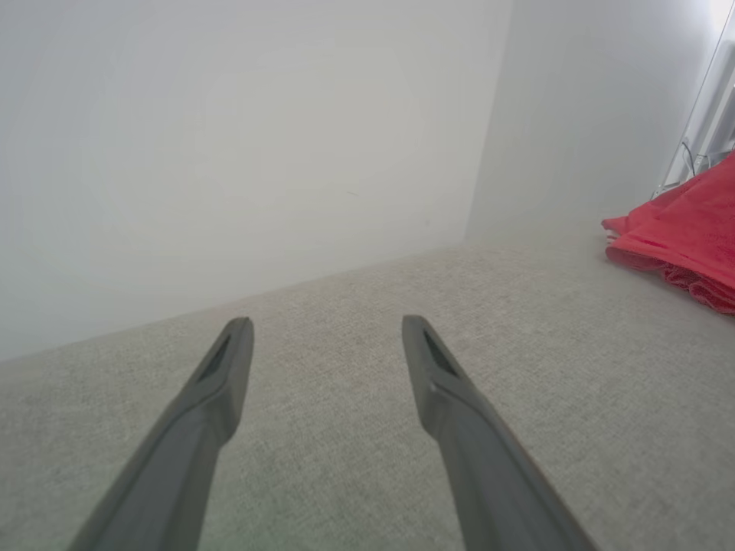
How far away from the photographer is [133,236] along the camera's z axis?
0.34m

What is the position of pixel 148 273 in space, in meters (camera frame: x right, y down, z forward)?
(-0.226, -0.002, 0.367)

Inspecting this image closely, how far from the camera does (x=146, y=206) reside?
34.4cm

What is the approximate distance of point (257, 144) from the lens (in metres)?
0.40

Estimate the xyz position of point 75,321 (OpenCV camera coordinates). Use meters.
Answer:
(-0.283, 0.045, 0.336)

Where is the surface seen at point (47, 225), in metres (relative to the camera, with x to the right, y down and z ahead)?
(-0.276, -0.043, 0.293)

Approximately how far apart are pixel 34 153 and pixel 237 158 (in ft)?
0.58

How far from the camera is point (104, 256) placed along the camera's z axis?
0.33 m

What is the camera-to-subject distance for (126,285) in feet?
1.17

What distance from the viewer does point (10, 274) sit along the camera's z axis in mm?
286

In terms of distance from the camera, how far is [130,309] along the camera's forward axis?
367 millimetres

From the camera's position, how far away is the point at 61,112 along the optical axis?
27.1 cm

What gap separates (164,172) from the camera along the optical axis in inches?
13.54

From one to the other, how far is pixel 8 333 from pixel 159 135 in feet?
0.74
